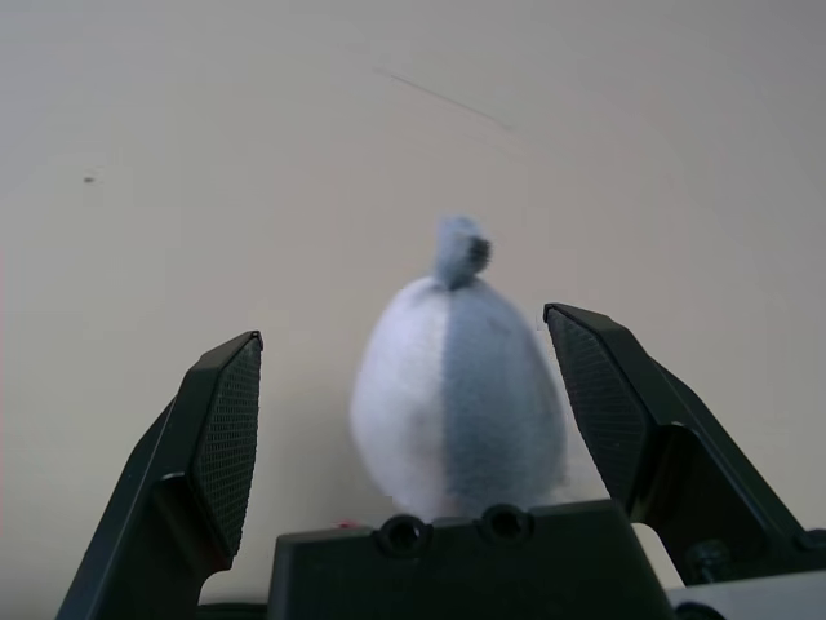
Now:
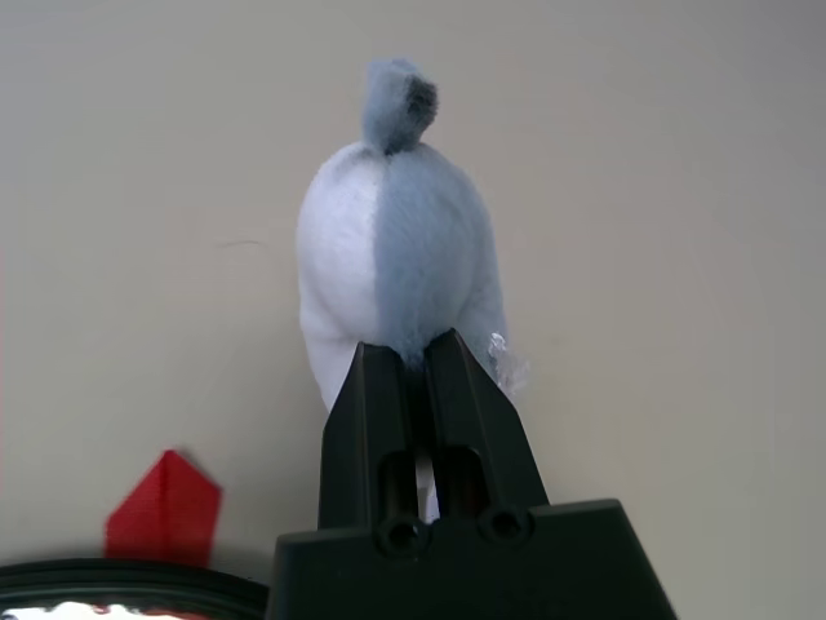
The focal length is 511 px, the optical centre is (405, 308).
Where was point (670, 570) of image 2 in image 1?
out of view
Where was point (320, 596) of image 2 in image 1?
on the gripper
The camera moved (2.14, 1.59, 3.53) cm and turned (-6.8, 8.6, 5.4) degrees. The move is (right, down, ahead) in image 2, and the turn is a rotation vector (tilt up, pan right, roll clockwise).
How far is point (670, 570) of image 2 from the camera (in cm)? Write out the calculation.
Match in image 1: out of view, so can't triangulate
Estimated depth ≈ 17.4 cm
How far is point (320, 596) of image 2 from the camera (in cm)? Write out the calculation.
Match in image 1: it moves with the camera, so can't triangulate
Estimated depth ≈ 5.7 cm
